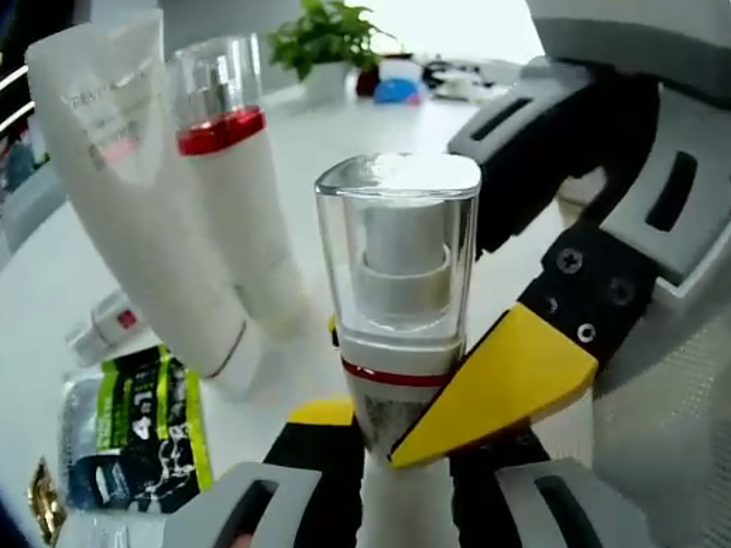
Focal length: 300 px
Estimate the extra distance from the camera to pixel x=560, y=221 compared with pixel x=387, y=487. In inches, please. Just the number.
5.7
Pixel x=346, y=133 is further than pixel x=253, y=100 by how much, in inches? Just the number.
15.4
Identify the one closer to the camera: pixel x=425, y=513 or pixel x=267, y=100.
pixel x=425, y=513
